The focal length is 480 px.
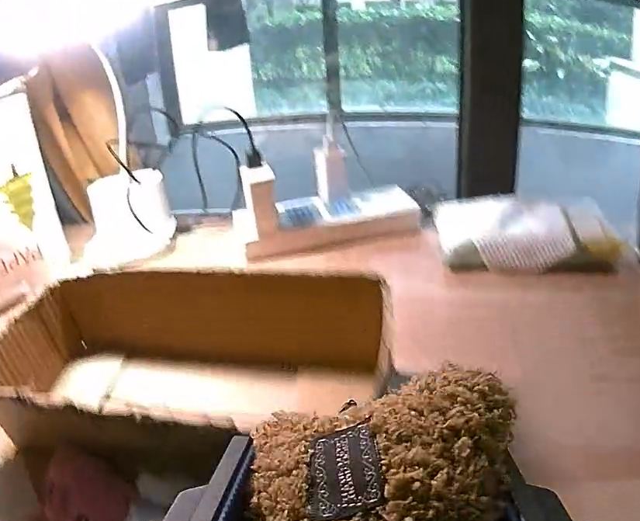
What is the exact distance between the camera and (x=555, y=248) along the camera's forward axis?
392mm

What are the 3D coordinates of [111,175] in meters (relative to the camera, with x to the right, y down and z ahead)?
(-0.263, -0.111, 0.557)

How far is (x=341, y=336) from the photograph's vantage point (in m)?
0.311

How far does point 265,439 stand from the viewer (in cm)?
11.2

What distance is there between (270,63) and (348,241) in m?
0.297

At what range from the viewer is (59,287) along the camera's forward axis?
0.342m

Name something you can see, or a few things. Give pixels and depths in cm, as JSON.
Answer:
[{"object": "fuzzy brown pouch", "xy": [381, 495], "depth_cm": 8.4}]

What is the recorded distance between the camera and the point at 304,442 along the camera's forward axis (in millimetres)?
104

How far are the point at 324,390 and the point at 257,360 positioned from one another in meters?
0.058

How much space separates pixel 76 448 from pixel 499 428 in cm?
24.3

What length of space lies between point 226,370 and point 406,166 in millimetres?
429

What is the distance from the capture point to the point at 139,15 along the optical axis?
48.8 cm

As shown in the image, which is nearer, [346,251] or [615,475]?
[615,475]

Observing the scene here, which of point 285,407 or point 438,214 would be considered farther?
point 438,214

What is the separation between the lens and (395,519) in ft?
0.258

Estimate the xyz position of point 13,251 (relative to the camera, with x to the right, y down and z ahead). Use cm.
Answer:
(-31.7, -1.9, 42.1)

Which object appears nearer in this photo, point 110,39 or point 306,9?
point 110,39

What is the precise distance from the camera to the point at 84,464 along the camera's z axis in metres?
0.225
